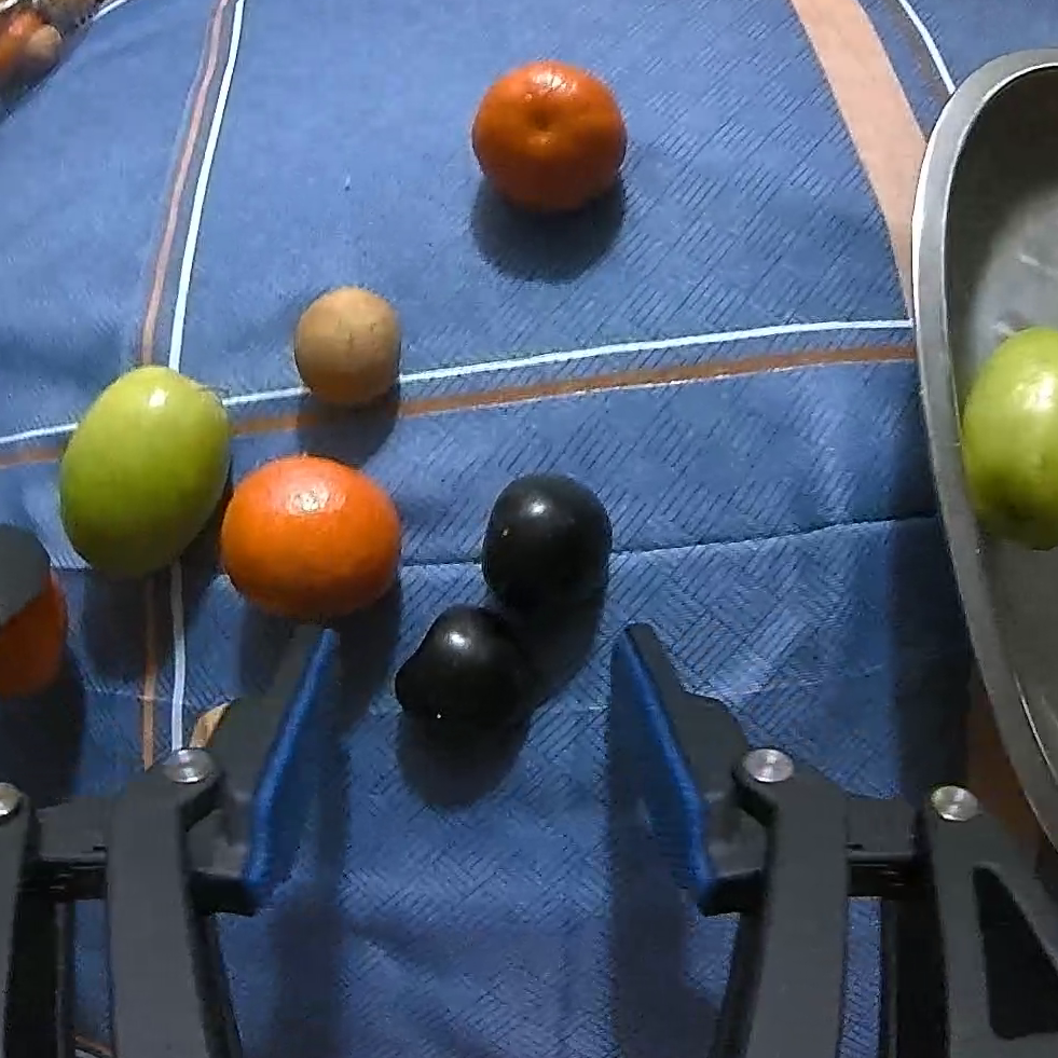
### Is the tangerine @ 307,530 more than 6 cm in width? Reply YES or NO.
NO.

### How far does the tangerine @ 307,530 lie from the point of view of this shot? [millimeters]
About 121 mm.

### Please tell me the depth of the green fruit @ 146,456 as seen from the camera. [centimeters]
About 13.1 cm.

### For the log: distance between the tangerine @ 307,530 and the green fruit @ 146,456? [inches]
About 1.7 in.

